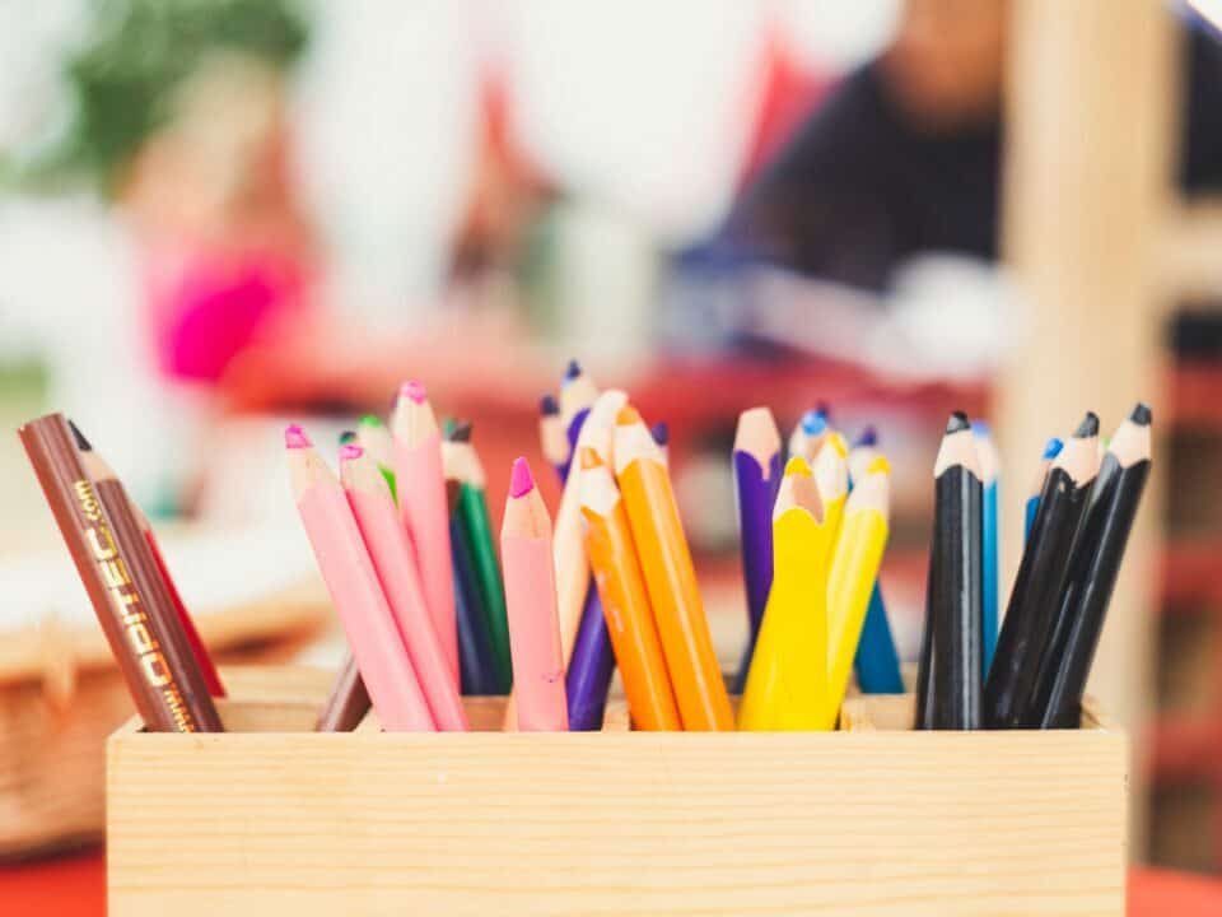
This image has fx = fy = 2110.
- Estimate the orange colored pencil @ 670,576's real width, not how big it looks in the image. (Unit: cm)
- 1.0 cm
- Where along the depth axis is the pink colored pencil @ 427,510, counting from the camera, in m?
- 0.443 m
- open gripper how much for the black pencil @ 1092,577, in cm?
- 1.0 cm
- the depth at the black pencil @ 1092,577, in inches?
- 16.9 in
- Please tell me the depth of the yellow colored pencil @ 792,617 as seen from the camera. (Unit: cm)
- 42.2 cm
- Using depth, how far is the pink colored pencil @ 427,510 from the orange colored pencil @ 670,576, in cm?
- 5.4 cm
